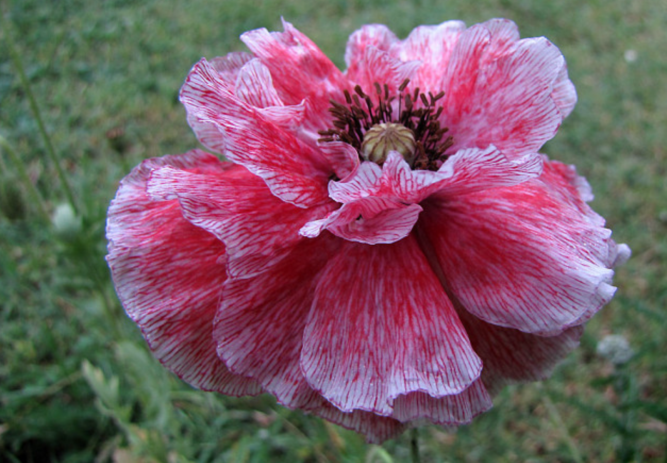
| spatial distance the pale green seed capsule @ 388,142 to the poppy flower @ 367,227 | 2 centimetres |
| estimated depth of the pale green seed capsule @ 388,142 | 18 centimetres |
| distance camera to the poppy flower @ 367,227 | 17 centimetres |
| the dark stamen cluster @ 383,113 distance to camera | 20 centimetres |
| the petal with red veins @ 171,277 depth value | 17 centimetres |
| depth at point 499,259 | 17 centimetres |
